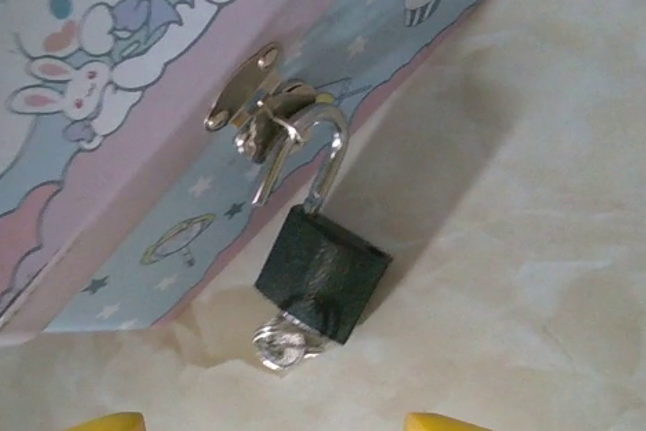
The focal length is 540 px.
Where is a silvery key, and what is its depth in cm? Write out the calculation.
Position in the image: (280, 343)
Edges: (274, 318), (301, 361)
Apparent span = √((301 − 274)² + (361 − 318)²) = 51 px
Real span ≈ 1.5 cm
Distance from the camera = focal length × real span / apparent span = 540 × 1.5 / 51 = 15.9 cm
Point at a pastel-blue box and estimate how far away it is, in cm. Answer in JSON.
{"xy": [94, 80], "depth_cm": 11.3}
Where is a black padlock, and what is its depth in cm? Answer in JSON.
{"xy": [323, 270], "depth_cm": 14.9}
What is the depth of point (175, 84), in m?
0.10
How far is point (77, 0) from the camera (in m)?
0.12
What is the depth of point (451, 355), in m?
0.15
